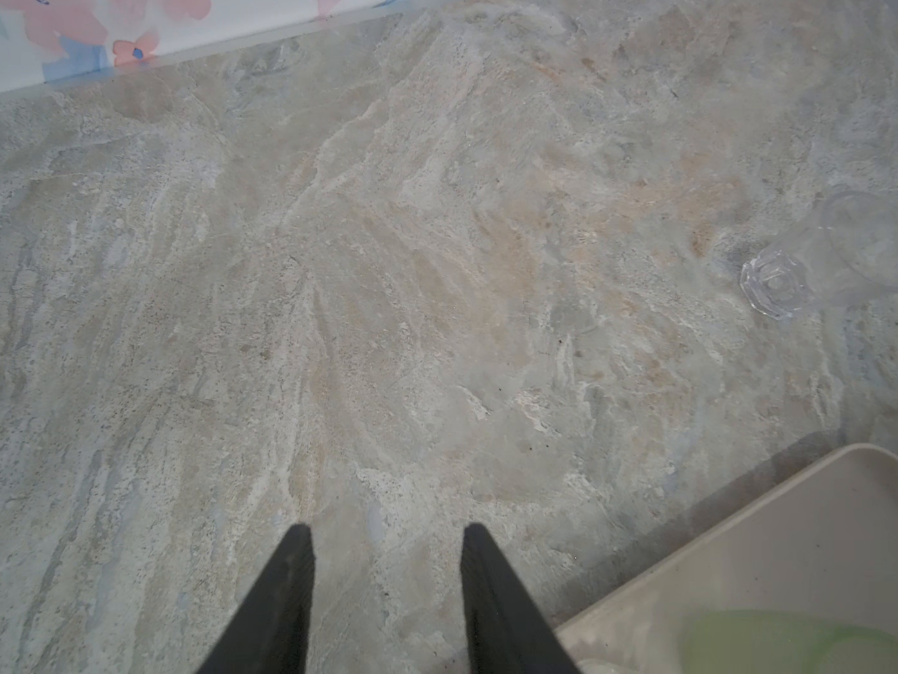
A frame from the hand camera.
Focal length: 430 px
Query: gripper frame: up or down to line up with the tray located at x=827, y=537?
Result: Down.
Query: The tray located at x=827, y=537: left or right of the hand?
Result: Right.
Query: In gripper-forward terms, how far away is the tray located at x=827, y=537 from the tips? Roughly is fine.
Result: 11 cm.
